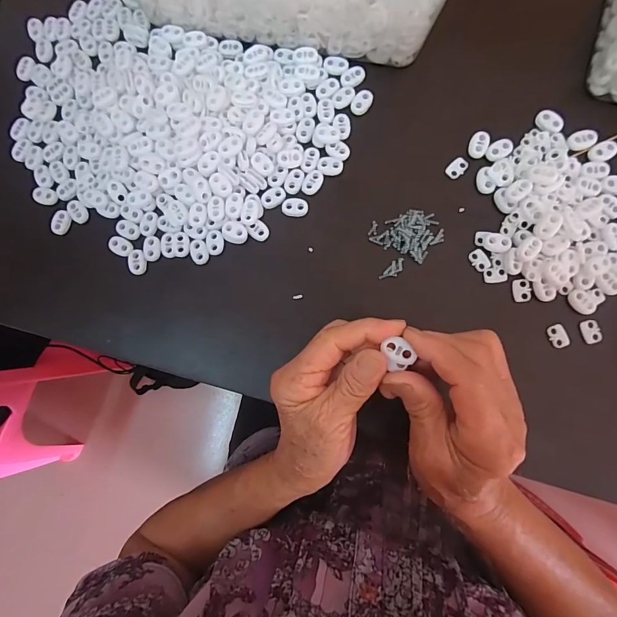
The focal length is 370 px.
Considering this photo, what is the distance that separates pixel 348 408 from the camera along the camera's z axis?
0.746 ft

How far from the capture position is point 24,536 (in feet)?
4.936

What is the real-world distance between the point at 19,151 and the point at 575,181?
0.496 metres

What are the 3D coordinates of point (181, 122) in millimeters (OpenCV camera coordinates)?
(-110, -159, 321)

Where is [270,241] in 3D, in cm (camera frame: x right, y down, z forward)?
(-3.4, -5.8, 33.1)

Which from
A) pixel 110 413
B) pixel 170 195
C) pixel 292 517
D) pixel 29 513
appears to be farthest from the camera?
pixel 29 513

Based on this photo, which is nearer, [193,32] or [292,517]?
[292,517]

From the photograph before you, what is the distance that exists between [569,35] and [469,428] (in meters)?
0.365

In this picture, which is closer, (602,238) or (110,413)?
(602,238)

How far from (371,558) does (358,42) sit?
1.371 feet

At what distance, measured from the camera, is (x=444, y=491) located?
0.740 feet

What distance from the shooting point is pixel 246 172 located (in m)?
0.327

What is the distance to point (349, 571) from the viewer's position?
0.258 meters

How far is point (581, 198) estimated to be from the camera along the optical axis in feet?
1.055

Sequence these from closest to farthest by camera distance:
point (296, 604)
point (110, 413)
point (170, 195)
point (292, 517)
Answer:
point (296, 604), point (292, 517), point (170, 195), point (110, 413)

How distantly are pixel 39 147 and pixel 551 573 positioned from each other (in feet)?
1.775

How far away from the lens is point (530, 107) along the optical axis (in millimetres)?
338

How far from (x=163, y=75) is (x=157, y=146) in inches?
2.69

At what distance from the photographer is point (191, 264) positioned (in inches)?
12.79

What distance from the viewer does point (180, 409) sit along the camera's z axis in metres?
1.080

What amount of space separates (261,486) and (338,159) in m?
0.278

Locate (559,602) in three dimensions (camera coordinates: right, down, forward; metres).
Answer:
(0.169, 0.199, 0.248)

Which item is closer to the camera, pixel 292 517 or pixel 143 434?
pixel 292 517
